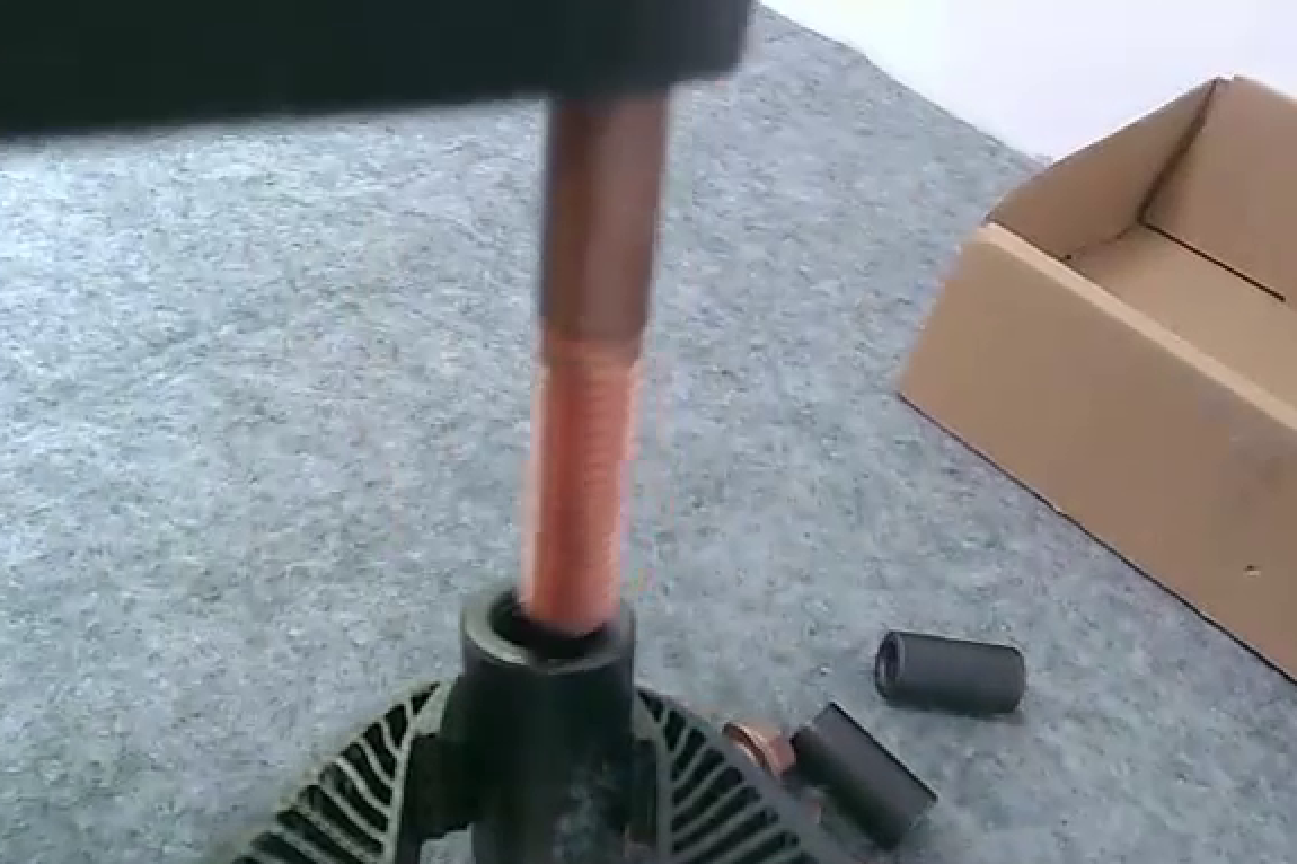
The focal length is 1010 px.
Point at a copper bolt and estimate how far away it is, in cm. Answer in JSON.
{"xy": [607, 147], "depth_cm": 8.4}
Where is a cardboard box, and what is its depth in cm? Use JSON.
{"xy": [1113, 341], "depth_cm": 28.3}
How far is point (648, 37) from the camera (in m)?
0.08
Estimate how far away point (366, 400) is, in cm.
31.1
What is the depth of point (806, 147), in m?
0.44
